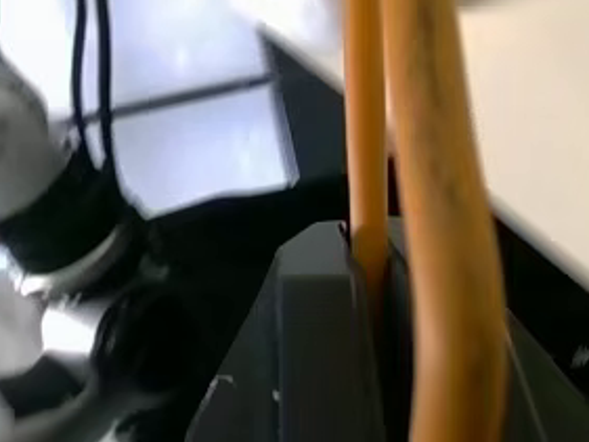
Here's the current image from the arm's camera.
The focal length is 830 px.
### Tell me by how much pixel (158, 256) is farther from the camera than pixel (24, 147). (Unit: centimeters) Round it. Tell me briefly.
Estimated 6 centimetres.

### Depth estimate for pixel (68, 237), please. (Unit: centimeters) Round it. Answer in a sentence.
The depth is 37 centimetres.

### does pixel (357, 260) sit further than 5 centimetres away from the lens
Yes.

